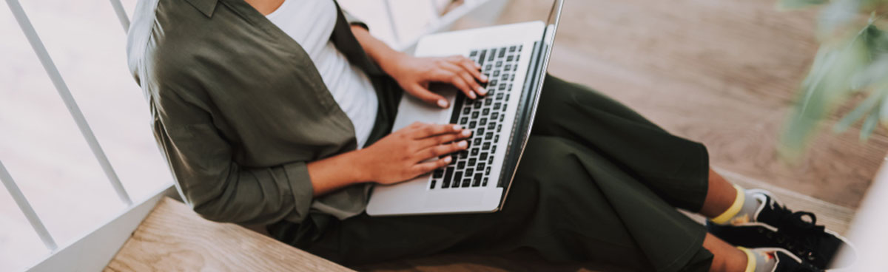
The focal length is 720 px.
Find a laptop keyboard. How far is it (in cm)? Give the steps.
Position in the image: (481, 120)
Endpoints: (458, 187), (505, 47)
Span in the image = sqrt((505 - 458)^2 + (187 - 47)^2) = 148 px
Actual span ≈ 24.5 cm
Distance from the camera = focal length * actual span / span in the image = 720 * 24.5 / 148 = 119.2 cm
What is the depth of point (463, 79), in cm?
123.8
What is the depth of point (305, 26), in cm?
112.0
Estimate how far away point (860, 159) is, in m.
1.629
